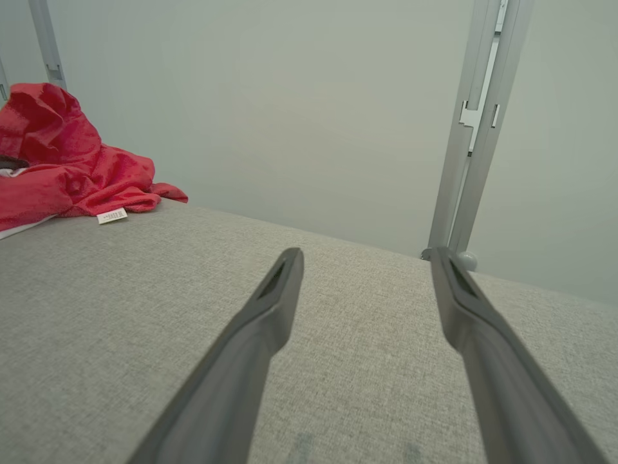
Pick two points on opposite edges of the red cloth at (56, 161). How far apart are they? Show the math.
Actual size ≈ 14.3 cm
Endpoints: (45, 83), (65, 217)
Apparent size = √((65 − 45)² + (217 − 83)²) = 135 px
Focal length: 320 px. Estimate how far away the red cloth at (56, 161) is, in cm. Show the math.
Depth = focal length × actual size / apparent size = 320 × 14.3 / 135 = 33.9 cm
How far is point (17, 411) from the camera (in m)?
0.141
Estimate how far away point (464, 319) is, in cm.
8.1
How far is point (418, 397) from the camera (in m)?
0.168
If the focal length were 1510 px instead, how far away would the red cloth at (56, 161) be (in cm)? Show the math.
Depth = focal length × actual size / apparent size = 1510 × 14.3 / 135 = 159.9 cm
